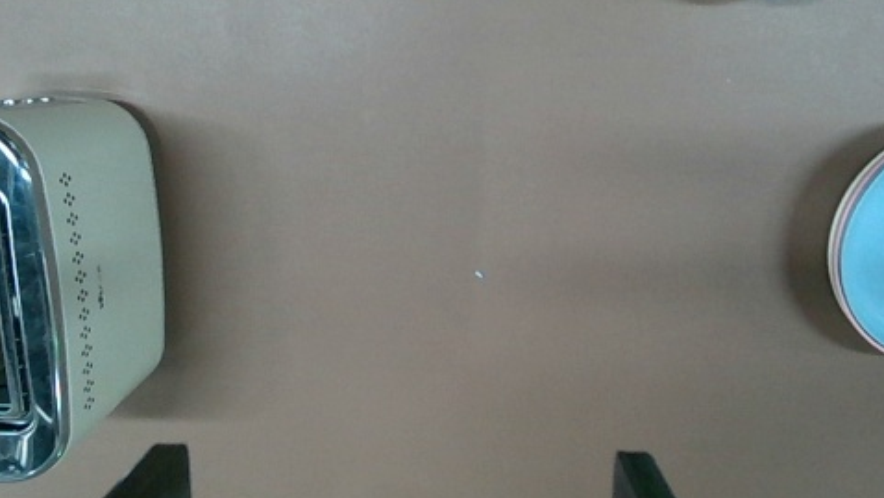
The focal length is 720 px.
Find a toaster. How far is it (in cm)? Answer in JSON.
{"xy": [24, 202], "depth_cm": 43.5}
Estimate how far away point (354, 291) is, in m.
0.62
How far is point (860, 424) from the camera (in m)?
0.63
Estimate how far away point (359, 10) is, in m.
0.57
